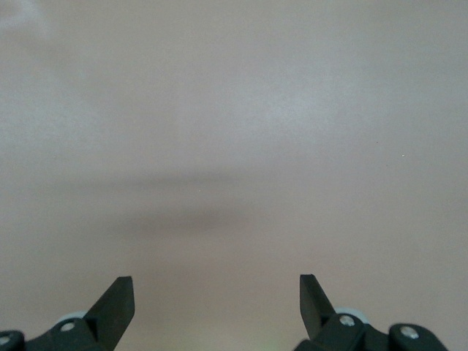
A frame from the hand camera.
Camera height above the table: 0.646 m
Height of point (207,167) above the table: 0.000 m
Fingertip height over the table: 0.493 m
